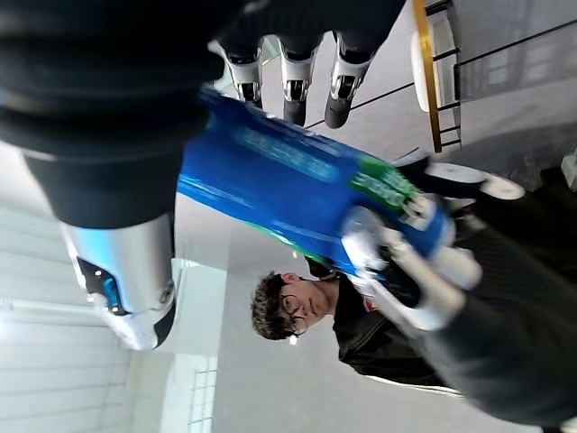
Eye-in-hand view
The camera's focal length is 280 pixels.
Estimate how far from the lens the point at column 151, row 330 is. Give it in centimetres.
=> 10.4 centimetres
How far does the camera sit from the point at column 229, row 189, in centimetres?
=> 12.8 centimetres
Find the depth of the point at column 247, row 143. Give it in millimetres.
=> 125 millimetres
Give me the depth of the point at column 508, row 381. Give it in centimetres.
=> 16.9 centimetres
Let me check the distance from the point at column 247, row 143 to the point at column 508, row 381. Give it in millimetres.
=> 201 millimetres
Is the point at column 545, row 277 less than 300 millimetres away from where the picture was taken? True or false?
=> True
